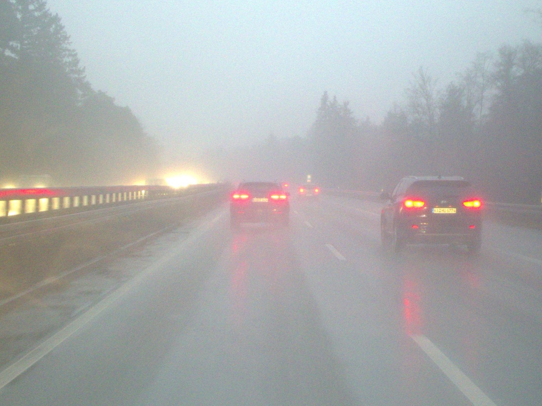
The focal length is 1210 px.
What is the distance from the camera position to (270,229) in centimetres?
3650

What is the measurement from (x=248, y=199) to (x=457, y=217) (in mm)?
12983

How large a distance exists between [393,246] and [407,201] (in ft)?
3.14

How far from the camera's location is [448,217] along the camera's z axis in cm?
2431

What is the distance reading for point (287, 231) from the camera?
36.6 m

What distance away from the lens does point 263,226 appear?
36442mm

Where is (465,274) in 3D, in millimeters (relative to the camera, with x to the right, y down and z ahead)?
(3920, 1444, 24285)

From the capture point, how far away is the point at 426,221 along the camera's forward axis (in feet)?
80.0

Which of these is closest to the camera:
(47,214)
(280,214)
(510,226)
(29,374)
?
(29,374)

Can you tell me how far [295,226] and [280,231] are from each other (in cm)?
50

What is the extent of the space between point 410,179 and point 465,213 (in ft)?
4.23

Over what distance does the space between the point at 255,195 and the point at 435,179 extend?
12694 mm

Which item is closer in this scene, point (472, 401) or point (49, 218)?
point (472, 401)

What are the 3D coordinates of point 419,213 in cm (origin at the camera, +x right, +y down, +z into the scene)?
(300, 20, 2440)

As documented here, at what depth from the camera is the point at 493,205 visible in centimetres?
2451

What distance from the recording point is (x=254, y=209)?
36.5 m

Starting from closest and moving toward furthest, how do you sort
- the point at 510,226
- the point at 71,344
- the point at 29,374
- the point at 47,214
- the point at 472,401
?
1. the point at 472,401
2. the point at 29,374
3. the point at 71,344
4. the point at 47,214
5. the point at 510,226

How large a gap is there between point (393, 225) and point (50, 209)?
6897mm

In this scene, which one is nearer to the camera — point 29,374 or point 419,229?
point 29,374

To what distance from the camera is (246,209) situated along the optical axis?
3651cm

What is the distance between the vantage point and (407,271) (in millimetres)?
24326

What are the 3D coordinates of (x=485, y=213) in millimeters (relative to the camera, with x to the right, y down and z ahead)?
(4355, 211, 24362)
